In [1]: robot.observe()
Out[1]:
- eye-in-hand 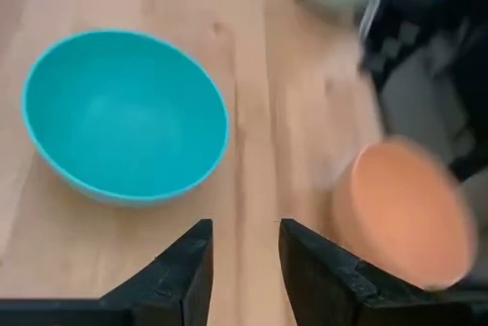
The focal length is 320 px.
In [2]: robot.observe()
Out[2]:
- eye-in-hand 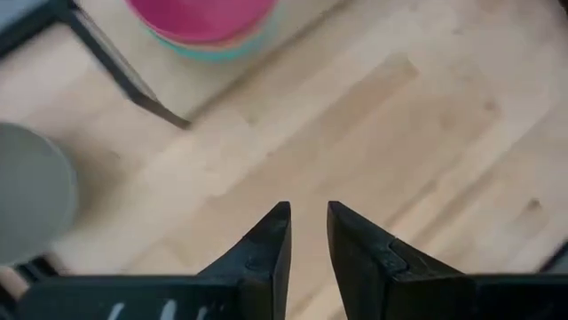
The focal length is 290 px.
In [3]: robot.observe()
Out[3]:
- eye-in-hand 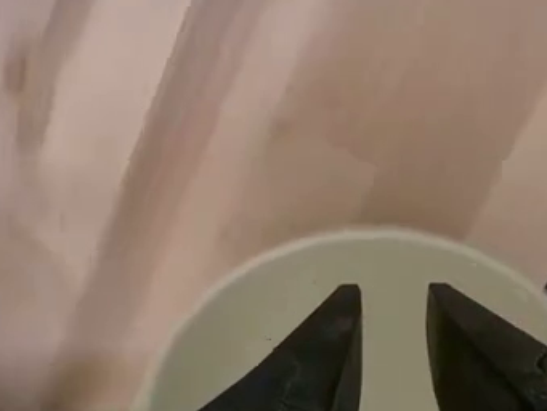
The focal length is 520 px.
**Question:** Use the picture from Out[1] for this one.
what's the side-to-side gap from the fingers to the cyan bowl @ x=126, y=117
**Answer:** Left: 9.6 centimeters

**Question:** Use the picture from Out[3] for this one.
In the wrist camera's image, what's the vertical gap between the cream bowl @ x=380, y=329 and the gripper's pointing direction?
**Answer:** Down: 6.4 centimeters

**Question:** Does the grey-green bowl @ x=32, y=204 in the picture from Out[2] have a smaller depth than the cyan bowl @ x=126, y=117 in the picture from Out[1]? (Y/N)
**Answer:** N

